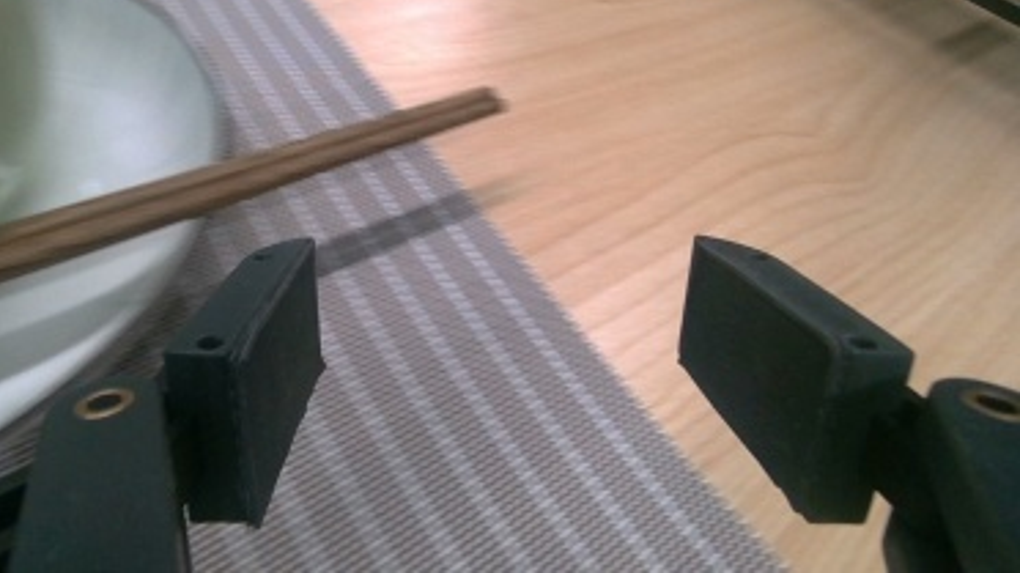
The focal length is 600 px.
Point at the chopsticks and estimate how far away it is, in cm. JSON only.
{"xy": [171, 196], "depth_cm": 14.0}
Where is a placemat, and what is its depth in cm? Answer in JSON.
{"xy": [462, 409], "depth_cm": 15.2}
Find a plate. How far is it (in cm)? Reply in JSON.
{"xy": [64, 338], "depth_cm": 14.3}
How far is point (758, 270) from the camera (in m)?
0.087
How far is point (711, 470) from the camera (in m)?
0.151
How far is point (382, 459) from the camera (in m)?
0.143
